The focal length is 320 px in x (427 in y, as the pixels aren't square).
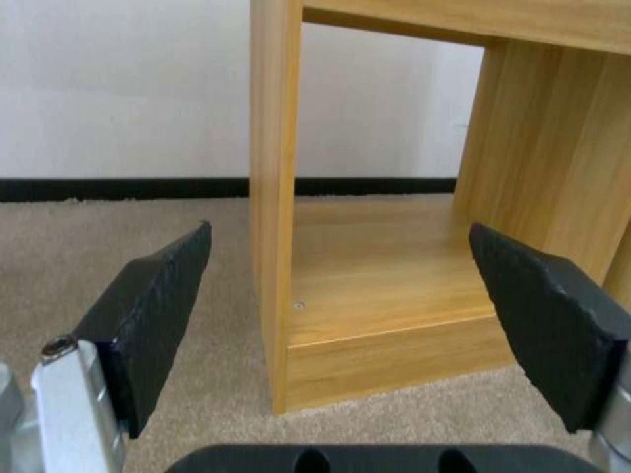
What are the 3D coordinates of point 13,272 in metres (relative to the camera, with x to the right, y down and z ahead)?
(-0.635, 0.057, 0.658)

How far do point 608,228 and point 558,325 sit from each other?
64.6 centimetres

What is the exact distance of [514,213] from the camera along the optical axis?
0.713 m

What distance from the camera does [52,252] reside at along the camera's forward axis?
722 millimetres

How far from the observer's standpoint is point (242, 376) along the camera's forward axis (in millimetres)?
547

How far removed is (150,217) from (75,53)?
359 mm

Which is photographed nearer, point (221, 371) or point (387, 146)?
point (221, 371)

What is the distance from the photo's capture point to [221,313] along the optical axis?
2.118 ft

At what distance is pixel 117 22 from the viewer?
0.813 m

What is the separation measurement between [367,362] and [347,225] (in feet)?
0.976

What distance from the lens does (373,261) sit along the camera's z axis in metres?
0.654

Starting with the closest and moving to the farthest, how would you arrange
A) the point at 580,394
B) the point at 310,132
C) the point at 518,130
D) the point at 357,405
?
1. the point at 580,394
2. the point at 357,405
3. the point at 518,130
4. the point at 310,132

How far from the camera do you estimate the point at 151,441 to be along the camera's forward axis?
44.9 cm

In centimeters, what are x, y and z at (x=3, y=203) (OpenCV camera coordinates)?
(-85.6, -6.5, 85.9)

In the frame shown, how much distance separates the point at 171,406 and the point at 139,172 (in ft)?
2.118

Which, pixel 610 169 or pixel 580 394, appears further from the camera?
pixel 610 169

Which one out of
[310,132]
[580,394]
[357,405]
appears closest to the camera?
[580,394]

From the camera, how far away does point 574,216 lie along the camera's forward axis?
59.3 centimetres

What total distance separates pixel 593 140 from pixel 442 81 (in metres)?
0.605

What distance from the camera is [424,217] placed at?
2.760ft

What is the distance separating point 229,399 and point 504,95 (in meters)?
0.767

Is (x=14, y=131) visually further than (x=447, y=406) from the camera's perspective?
Yes

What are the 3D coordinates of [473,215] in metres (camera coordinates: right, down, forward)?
(0.409, -0.040, 0.834)
